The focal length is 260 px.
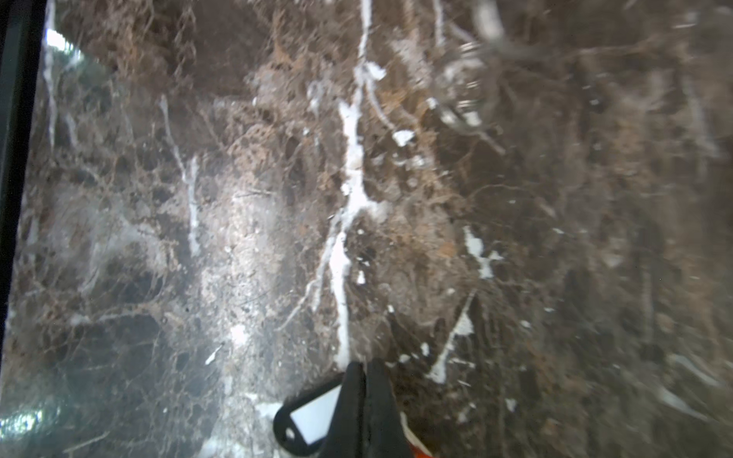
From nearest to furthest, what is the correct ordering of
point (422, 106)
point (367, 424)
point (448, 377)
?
point (367, 424) < point (448, 377) < point (422, 106)

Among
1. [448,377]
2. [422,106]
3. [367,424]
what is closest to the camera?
[367,424]

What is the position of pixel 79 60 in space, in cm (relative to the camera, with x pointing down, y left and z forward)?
(-8.5, 15.5, 13.9)

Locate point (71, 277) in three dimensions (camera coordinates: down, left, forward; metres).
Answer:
(0.021, 0.137, 0.121)

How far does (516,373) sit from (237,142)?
0.171m

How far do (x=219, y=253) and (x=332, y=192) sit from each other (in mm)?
60

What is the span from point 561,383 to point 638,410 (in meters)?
0.036

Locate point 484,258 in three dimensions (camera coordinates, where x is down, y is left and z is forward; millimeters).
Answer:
(13, -58, 128)

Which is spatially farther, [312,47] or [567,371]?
[312,47]

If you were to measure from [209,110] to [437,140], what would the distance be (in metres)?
0.121

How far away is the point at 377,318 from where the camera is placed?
122 mm

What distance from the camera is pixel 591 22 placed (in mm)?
153

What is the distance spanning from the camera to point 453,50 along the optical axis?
147 millimetres

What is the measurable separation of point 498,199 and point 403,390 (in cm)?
9.8

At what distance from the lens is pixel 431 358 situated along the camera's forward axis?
120 millimetres

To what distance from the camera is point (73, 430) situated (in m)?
0.111

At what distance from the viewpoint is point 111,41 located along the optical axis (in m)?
0.142

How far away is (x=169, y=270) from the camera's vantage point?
0.402ft

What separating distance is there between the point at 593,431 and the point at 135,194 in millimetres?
237

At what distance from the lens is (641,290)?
12.8 cm

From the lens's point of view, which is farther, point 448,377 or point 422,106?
point 422,106

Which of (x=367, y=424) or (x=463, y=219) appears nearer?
(x=367, y=424)

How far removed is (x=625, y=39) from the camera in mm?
152
